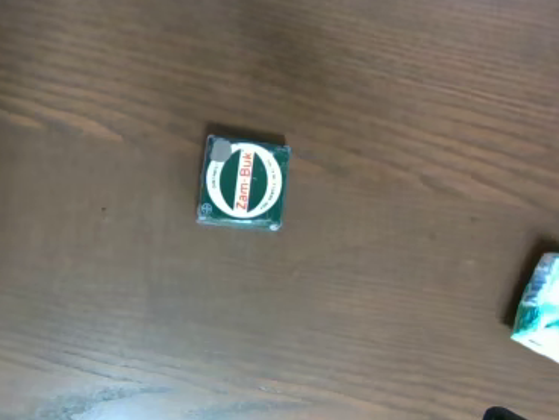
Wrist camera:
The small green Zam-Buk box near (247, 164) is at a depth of 36 cm.
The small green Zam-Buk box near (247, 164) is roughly 6 cm across.
